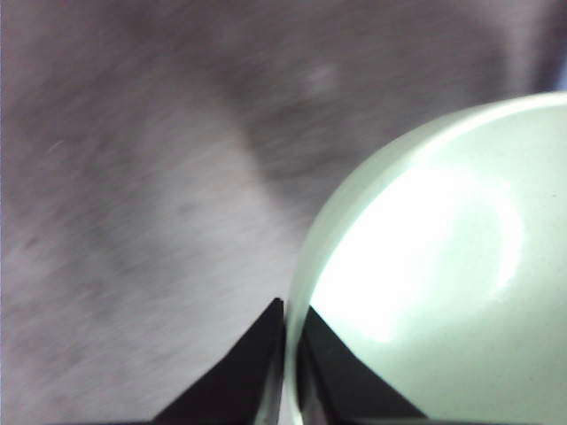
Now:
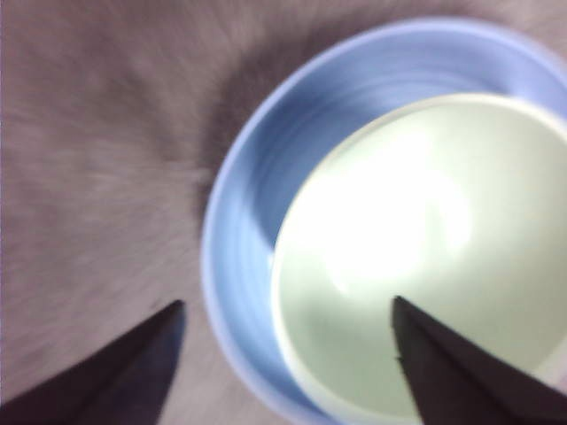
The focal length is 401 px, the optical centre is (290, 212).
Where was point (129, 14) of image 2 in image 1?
out of view
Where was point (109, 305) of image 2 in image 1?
[416, 111]
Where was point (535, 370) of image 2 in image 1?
out of view
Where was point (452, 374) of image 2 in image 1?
on the gripper
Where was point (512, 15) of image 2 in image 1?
out of view
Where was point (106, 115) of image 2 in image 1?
out of view
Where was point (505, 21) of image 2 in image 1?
out of view
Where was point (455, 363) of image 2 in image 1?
on the gripper
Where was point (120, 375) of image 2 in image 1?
on the gripper
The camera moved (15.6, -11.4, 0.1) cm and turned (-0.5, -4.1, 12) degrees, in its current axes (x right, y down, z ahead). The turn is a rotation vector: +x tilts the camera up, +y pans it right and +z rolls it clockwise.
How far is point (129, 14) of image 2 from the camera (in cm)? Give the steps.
Match in image 1: out of view, so can't triangulate
Depth by eye ≈ 16.9 cm
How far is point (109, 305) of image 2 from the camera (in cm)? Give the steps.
Match in image 1: (416, 111)
Lens distortion: small
Without the rotation = (416, 111) rotated by (0.5, 4.1, -12) degrees = (423, 77)
Disparity in x = 423 − 109 = 314 px
Pixels from centre = 423 − 290 = 133 px
Depth = (focal length × move right − pixels from centre × move ahead) / disparity = (401 × 15.6 − 133 × 0.1) / 314 = (6255.6 − 13.3) / 314 = 6242.3 / 314 = 19.9 cm
